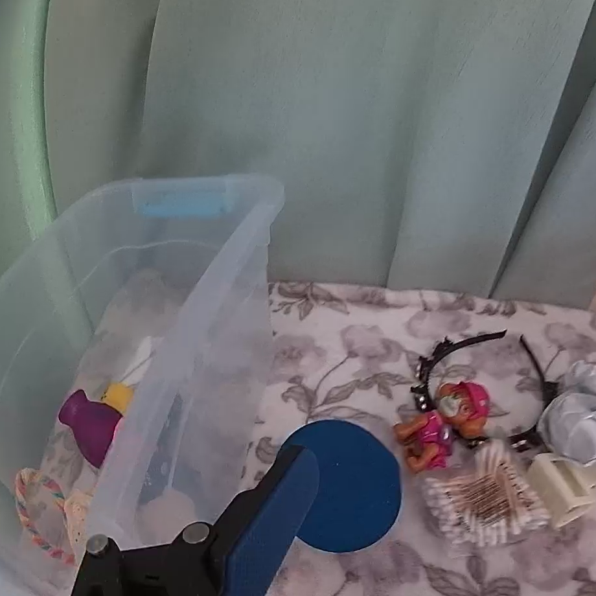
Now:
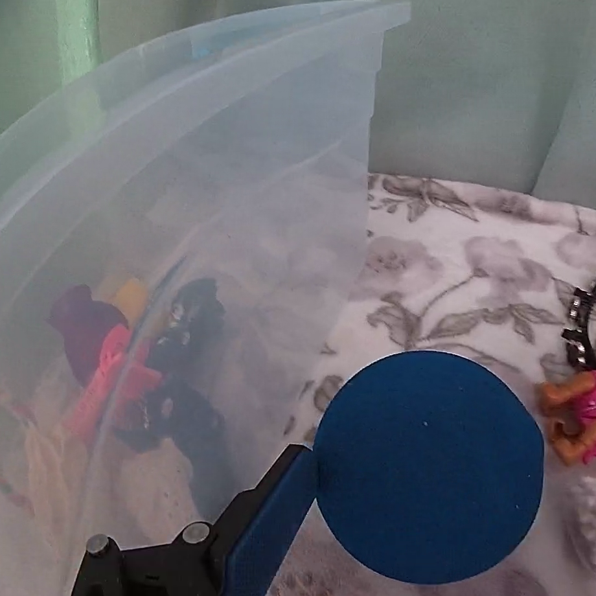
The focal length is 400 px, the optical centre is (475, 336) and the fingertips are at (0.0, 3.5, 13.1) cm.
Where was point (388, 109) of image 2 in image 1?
[276, 238]
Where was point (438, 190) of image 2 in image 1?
[318, 292]
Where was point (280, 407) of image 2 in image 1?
[235, 461]
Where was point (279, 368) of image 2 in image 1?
[229, 436]
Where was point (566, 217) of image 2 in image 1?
[413, 301]
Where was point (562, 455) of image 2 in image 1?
[412, 467]
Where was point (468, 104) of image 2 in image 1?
[332, 227]
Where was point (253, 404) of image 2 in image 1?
[217, 461]
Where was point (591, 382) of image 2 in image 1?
[425, 420]
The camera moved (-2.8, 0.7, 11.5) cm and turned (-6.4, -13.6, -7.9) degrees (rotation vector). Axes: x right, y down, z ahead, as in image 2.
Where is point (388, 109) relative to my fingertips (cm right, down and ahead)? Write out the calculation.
Same point in image 1: (276, 238)
Lens distortion: too large to triangulate
Depth by eye ≈ 24.9 cm
Right of the camera ≈ -6.3 cm
Down from the camera ≈ -16.4 cm
From the fingertips = (right, down, depth) - fingertips = (-6.3, -16.4, 24.9) - (0.0, 3.5, 13.1) = (-6.3, -19.9, 11.8) cm
Between the fingers? no
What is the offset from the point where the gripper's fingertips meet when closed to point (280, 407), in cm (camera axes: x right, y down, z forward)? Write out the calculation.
Same point in image 1: (235, 461)
Lens distortion: too large to triangulate
Depth by eye ≈ 16.8 cm
Right of the camera ≈ -9.1 cm
Down from the camera ≈ 3.3 cm
From the fingertips = (right, down, depth) - fingertips = (-9.1, 3.3, 16.8) - (0.0, 3.5, 13.1) = (-9.1, -0.2, 3.7) cm
Between the fingers? no
